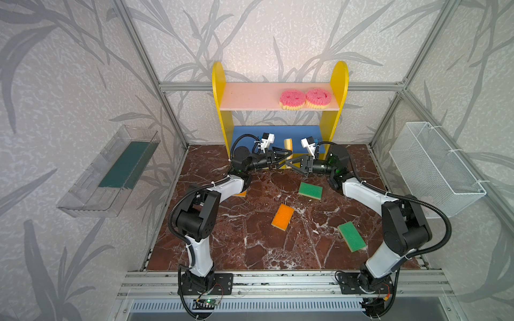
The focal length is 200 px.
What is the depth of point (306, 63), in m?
0.907
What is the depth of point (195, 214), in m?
0.521
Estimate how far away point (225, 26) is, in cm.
79.0
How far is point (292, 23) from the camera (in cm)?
78.6
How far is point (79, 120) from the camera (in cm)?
58.7
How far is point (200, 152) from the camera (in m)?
1.202
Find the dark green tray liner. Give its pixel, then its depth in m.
(133, 161), 0.661 m
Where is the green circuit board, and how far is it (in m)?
(212, 301), 0.715 m
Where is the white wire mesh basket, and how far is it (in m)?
(446, 180), 0.623 m
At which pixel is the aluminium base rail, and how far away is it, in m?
(287, 285), 0.766 m
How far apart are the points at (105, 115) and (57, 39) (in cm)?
22.8
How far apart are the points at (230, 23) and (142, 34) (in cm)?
36.3
